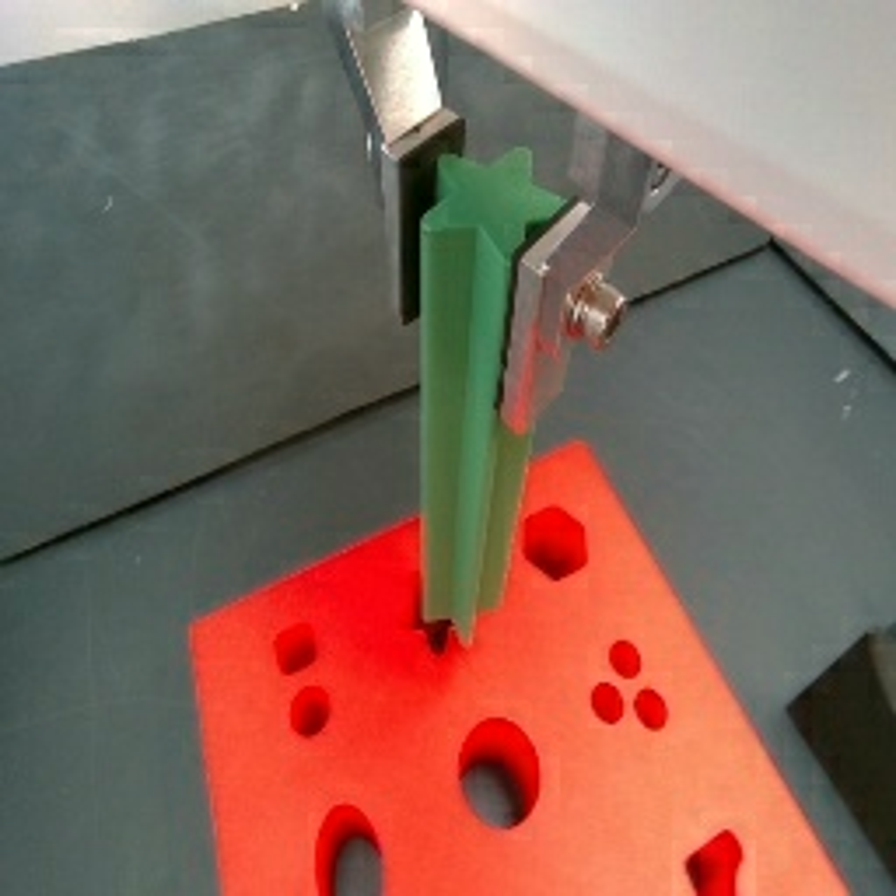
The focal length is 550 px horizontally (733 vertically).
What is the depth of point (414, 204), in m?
0.13
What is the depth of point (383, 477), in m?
0.38
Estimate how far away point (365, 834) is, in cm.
25.5
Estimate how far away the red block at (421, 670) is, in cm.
26.2
